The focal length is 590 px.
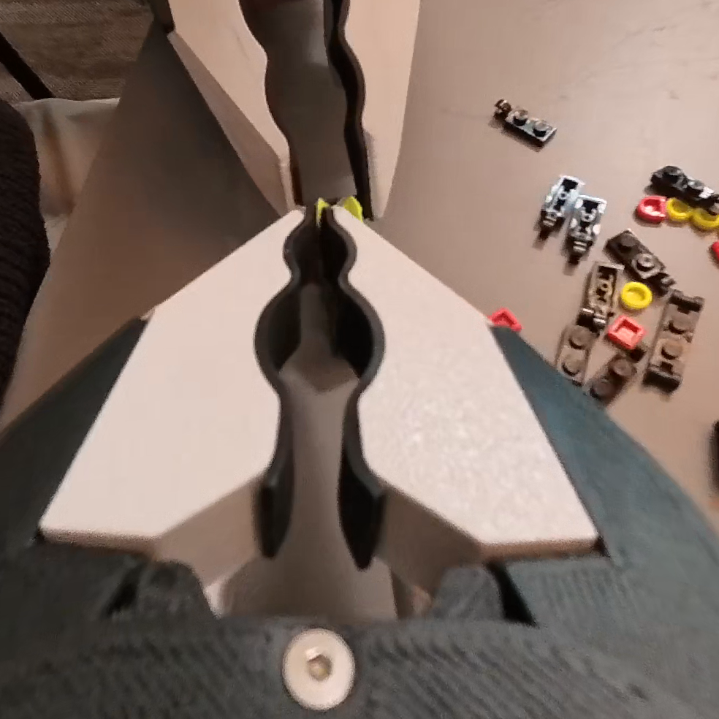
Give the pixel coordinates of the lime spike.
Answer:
(358, 209)

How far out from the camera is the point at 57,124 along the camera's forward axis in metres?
0.324

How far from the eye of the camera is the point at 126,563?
0.212ft

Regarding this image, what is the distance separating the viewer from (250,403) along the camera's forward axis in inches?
3.20

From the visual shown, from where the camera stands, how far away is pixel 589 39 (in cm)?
21.0

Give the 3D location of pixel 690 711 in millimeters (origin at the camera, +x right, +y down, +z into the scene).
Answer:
(26, 27, 55)

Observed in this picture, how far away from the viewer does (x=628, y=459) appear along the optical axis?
0.078 m

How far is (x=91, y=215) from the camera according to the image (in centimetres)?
21.4

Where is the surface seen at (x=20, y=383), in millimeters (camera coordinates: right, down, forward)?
(-116, 6, 196)

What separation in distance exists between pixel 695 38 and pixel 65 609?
0.822 ft

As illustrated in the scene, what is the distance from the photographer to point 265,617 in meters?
0.158

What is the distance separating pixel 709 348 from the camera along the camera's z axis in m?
0.172
